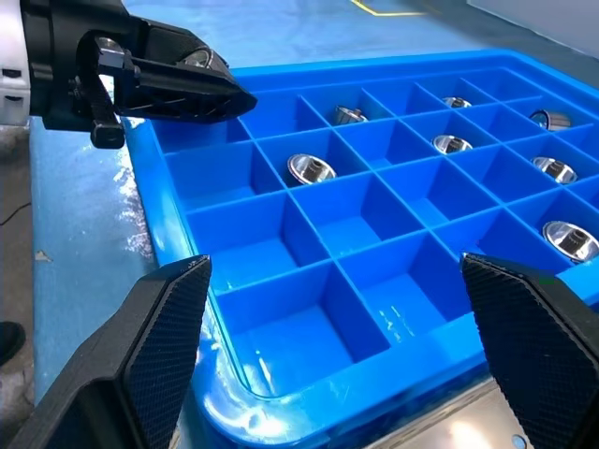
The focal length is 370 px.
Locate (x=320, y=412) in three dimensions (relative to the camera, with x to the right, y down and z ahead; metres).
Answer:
(0.007, 0.052, 0.102)

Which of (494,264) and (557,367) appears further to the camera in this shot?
(494,264)

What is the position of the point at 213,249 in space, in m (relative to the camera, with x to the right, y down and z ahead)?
(-0.045, 0.014, 0.208)

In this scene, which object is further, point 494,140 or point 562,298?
point 494,140

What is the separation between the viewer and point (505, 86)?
0.33 m

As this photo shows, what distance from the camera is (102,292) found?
19.1 centimetres

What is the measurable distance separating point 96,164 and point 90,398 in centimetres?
24.4

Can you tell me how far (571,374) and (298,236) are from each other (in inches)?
5.72

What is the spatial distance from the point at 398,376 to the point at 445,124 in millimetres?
228

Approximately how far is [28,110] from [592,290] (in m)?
0.24

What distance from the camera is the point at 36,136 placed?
27.9 cm

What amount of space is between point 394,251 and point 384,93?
17.2 centimetres

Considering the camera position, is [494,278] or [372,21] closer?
[494,278]

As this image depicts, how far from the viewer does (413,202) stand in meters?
0.25

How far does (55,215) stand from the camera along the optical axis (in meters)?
0.23

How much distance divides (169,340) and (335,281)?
106 mm

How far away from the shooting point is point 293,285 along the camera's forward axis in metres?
0.17

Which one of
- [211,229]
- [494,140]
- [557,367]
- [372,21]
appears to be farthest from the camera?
[372,21]

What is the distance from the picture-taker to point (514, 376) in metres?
0.08

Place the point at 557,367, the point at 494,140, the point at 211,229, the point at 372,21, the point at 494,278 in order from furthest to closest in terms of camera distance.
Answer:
the point at 372,21 > the point at 494,140 > the point at 211,229 > the point at 494,278 > the point at 557,367

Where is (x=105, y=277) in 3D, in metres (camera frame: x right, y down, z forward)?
(-0.101, 0.029, 0.197)

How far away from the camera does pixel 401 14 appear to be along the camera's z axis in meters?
0.67

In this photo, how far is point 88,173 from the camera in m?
0.26
